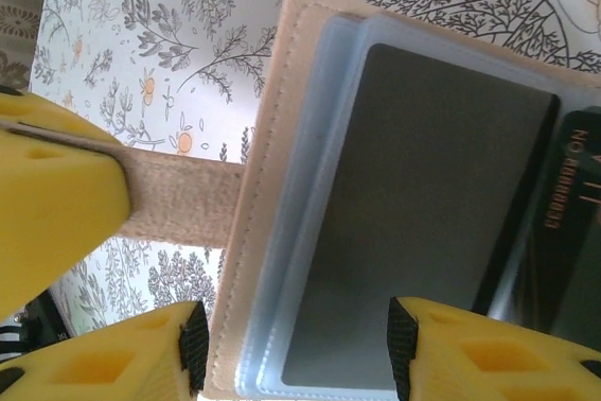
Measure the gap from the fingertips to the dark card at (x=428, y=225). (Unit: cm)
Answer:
3.7 centimetres from the fingertips.
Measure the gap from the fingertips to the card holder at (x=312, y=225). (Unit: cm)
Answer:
2.1 centimetres from the fingertips.
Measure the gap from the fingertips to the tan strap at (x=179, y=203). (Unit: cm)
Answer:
3.7 centimetres from the fingertips.
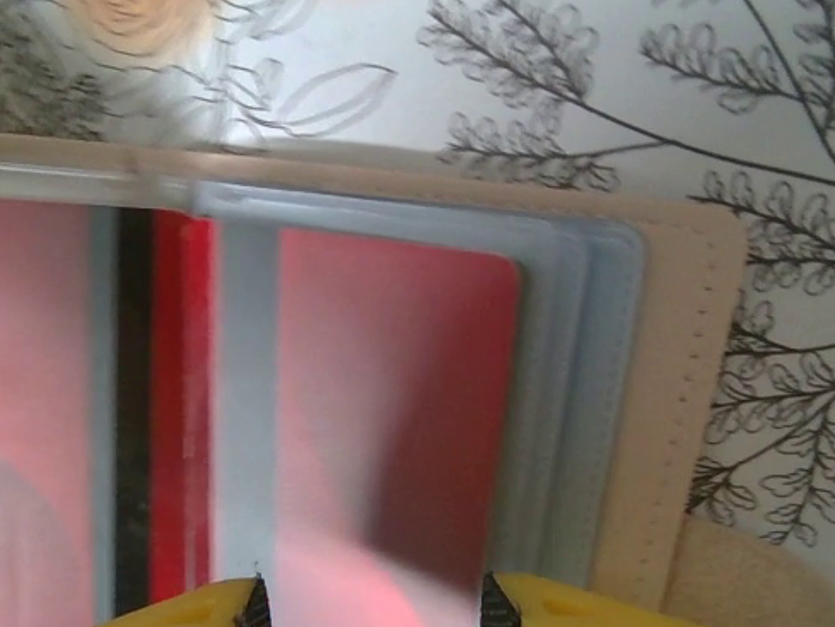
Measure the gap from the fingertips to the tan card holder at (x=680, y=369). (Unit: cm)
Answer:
5.3 centimetres from the fingertips.
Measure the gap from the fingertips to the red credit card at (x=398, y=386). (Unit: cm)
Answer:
3.1 centimetres from the fingertips.
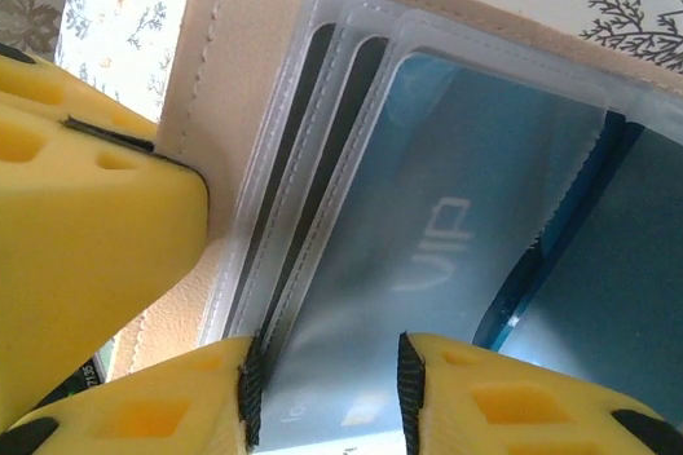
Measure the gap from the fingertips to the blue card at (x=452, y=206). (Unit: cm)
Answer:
3.6 centimetres from the fingertips.
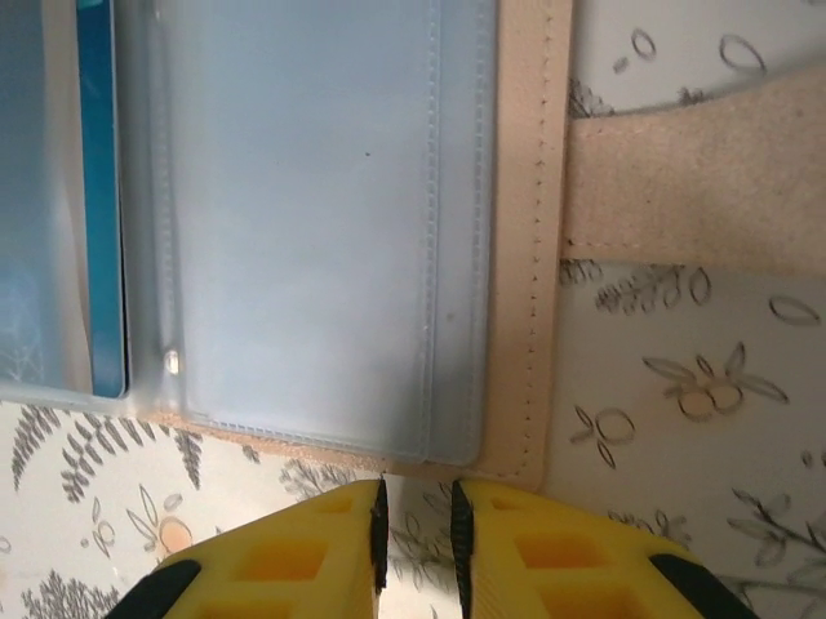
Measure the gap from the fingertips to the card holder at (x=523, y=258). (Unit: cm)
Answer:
4.8 centimetres from the fingertips.
